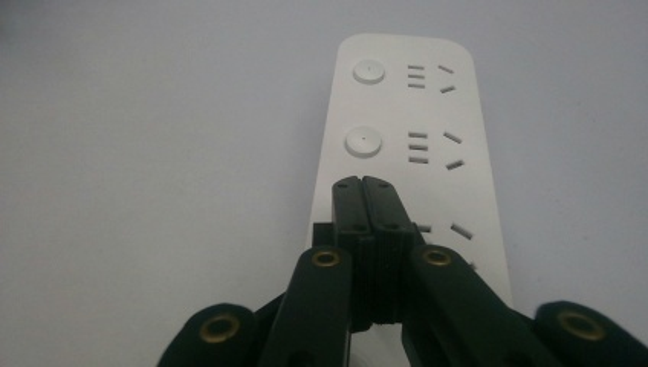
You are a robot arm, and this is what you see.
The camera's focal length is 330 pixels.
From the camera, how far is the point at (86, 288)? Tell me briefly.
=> Looks like 13.6 centimetres.
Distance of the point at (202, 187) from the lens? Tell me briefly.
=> I'd estimate 16.2 centimetres.
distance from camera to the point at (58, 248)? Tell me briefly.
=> Around 14.5 centimetres.
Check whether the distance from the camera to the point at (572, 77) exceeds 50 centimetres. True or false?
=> false
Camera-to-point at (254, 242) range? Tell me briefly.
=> About 14.7 centimetres from the camera.
